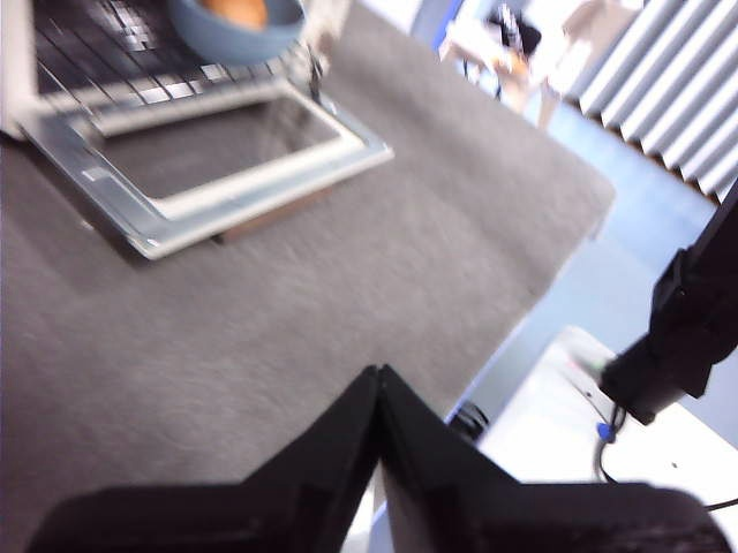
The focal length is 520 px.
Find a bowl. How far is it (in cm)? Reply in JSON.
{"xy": [231, 40], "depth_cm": 49.2}
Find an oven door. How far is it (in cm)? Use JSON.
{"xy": [231, 213], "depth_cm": 40.0}
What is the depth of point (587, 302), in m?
1.982
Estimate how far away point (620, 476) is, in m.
0.431
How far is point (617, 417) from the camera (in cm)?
46.9
